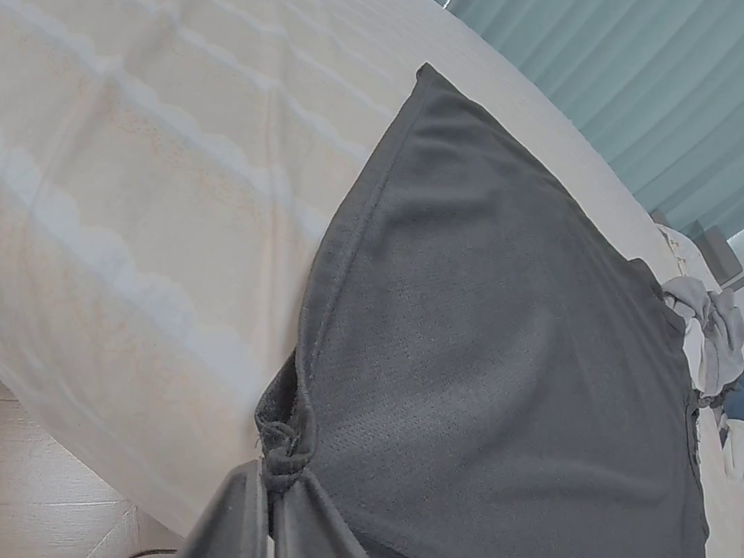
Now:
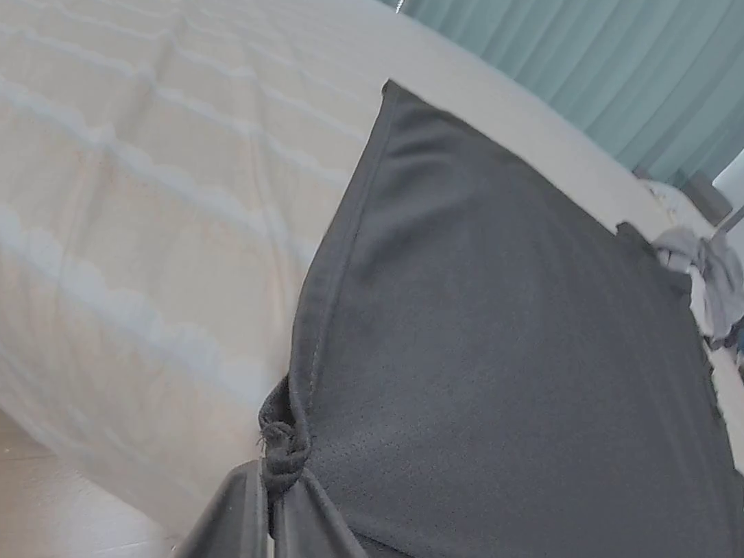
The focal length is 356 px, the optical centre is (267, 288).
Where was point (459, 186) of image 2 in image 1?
[481, 185]
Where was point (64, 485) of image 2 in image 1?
[27, 432]
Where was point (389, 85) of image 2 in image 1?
[425, 69]
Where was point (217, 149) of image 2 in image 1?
[230, 98]
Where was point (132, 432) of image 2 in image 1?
[86, 388]
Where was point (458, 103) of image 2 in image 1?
[490, 107]
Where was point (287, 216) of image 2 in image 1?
[295, 179]
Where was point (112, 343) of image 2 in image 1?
[76, 285]
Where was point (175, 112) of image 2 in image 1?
[193, 55]
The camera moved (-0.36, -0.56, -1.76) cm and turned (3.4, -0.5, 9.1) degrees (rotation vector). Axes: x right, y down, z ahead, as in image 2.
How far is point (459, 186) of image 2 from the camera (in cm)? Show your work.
In image 1: (481, 185)
Lens distortion: too large to triangulate
Depth ≈ 25.7 cm
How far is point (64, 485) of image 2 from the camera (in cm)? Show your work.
In image 1: (27, 432)
Lens distortion: too large to triangulate
Depth ≈ 41.2 cm
